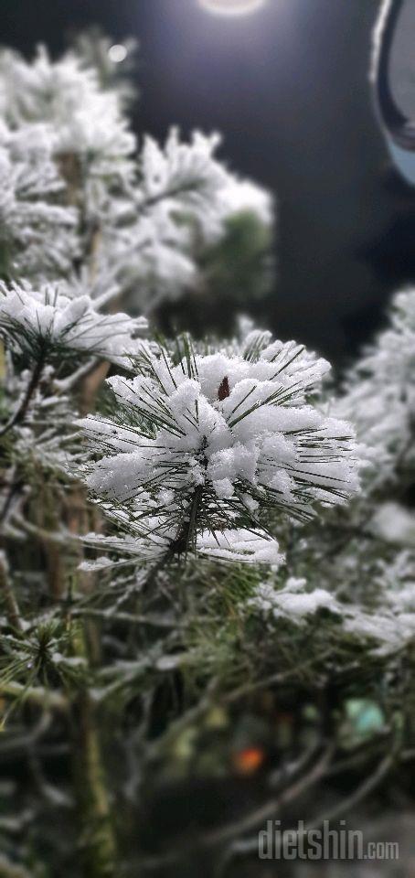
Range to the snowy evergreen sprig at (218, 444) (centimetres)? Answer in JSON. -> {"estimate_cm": 51.6}
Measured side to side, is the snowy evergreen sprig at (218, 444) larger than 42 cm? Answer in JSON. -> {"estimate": false}
